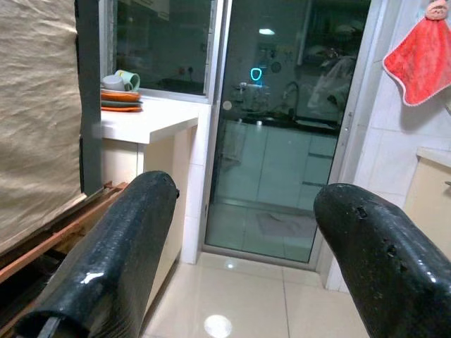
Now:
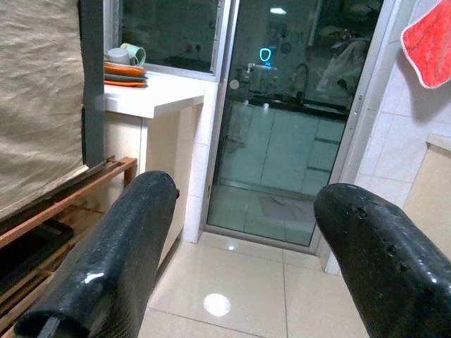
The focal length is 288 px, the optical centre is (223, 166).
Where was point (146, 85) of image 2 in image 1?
[141, 109]
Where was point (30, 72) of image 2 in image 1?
[30, 108]
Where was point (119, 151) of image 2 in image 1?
[116, 177]
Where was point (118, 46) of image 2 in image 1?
[113, 73]
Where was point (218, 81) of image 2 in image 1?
[211, 103]
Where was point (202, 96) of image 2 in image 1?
[196, 119]
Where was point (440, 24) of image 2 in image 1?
[418, 45]
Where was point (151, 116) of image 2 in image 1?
[147, 142]
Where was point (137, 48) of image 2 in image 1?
[132, 75]
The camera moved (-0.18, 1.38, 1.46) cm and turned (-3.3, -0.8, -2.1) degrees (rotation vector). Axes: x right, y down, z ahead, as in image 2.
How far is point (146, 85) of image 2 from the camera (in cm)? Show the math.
In image 1: (141, 109)
Lens distortion: small
Without the rotation = (141, 109) rotated by (3.3, 0.8, 2.1) degrees = (147, 89)
Shift in y = 89 - 85 = 4 px, too small to triangulate
Estimated depth ≈ 110.6 cm
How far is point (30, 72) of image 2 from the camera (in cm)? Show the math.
In image 1: (30, 108)
Lens distortion: small
Without the rotation = (30, 108) rotated by (3.3, 0.8, 2.1) degrees = (36, 84)
Shift in y = 84 - 72 = 12 px
Pixels from centre = 84 - 166 = -82 px
Depth = (focal length * move down - pixels from centre * move ahead) / shift = (288 * 1.38 - (-82) * 1.46) / 12 = (397.44 - (-119.72)) / 12 = 517.16 / 12 = 43.1 cm
